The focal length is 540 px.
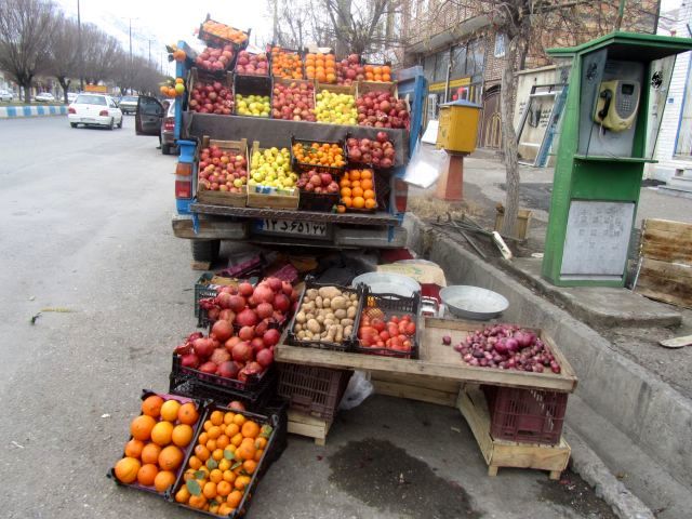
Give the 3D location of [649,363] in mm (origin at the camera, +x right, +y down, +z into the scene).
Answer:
(2153, 741, 3799)

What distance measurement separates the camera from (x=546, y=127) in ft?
54.6

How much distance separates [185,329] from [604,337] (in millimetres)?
3595

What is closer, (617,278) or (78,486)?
(78,486)

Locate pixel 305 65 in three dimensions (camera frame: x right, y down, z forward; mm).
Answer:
(-615, -2944, 8117)

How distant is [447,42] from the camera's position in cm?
2370

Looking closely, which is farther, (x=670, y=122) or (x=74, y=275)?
(x=670, y=122)

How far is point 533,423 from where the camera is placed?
3.28 meters

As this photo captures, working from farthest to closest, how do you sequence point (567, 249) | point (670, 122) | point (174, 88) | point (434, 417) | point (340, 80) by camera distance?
1. point (670, 122)
2. point (340, 80)
3. point (174, 88)
4. point (567, 249)
5. point (434, 417)

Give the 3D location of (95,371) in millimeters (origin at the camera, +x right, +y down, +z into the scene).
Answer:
(-1909, 854, 4082)

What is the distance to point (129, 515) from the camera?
2744 mm

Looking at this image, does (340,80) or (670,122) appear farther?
(670,122)

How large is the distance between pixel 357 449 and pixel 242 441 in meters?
0.82

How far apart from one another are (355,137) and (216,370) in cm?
377

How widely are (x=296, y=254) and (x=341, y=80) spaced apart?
3073 millimetres

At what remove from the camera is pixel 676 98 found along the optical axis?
12.5 metres

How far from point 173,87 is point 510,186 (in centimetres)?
428

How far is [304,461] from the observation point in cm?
330

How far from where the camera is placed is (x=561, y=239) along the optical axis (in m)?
5.06

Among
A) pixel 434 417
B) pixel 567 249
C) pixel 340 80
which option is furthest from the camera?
pixel 340 80

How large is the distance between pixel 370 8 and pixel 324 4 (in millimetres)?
1919

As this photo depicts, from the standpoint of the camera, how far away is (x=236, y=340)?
3514mm

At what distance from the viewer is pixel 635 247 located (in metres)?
6.77
